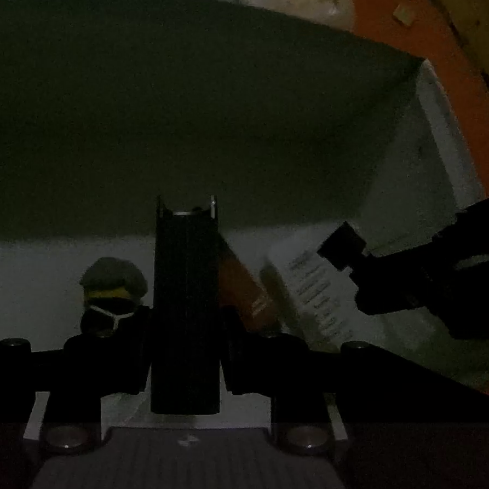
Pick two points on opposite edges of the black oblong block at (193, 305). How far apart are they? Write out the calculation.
True size ≈ 2.3 cm
Opposite edges: (153, 305), (220, 306)
Apparent size = √((220 − 153)² + (306 − 305)²) = 67 px
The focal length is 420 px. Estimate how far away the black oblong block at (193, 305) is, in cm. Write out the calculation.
Depth = focal length × true size / apparent size = 420 × 2.3 / 67 = 14.4 cm
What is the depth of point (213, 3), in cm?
20.4
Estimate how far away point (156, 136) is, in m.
0.314
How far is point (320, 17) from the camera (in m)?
0.304
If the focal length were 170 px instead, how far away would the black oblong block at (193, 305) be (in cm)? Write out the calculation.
Depth = focal length × true size / apparent size = 170 × 2.3 / 67 = 5.8 cm
